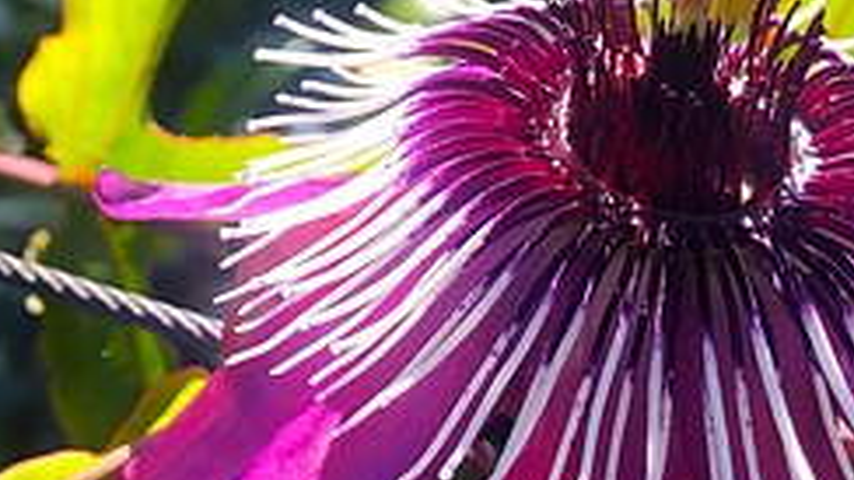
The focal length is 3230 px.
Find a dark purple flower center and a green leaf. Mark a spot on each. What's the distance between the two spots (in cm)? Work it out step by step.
Dark purple flower center: at (677, 110), depth ≈ 25.8 cm
Green leaf: at (131, 8), depth ≈ 29.0 cm
Difference in the image plane ≈ 4.8 cm
Depth difference = 29.0 - 25.8 = 3.2 cm
Straight-line distance = √(difference in the image plane² + depth difference²) = √(4.8² + 3.2²) = 5.8 cm
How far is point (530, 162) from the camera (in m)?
0.267
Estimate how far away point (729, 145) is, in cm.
25.9
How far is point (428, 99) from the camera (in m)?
0.274
